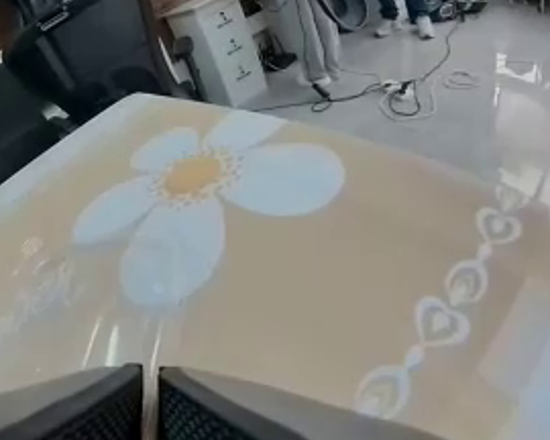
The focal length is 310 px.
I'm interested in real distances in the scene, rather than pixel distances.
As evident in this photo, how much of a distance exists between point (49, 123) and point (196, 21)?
1.117 meters

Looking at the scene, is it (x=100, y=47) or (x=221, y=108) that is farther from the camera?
(x=100, y=47)

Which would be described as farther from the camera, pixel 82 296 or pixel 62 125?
pixel 62 125

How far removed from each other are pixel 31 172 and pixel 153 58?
0.731 metres

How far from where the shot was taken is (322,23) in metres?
1.774

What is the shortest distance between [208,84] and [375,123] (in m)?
1.124

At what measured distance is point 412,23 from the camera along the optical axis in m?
2.420

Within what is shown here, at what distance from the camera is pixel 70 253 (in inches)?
6.77

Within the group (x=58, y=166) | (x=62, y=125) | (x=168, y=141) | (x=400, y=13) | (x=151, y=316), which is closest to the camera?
(x=151, y=316)

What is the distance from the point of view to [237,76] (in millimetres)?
1953

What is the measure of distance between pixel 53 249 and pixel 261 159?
0.158 m

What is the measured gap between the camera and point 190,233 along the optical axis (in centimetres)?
16.4

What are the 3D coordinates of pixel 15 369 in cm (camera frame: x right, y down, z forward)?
(-12.8, 8.3, 11.2)

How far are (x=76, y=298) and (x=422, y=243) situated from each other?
0.567 ft

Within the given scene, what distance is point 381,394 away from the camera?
9.7 cm

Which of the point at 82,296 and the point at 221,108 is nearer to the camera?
the point at 82,296

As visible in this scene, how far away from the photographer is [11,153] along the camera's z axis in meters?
0.958

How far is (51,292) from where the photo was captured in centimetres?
14.9

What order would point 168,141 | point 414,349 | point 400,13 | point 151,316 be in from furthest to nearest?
1. point 400,13
2. point 168,141
3. point 151,316
4. point 414,349

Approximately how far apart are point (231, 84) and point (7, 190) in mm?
1884

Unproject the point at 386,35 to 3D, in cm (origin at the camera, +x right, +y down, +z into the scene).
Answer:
(98.0, -144.1, 240.2)

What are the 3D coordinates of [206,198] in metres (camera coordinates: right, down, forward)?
(-0.040, -0.013, 0.181)

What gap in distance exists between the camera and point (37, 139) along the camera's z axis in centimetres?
101.9
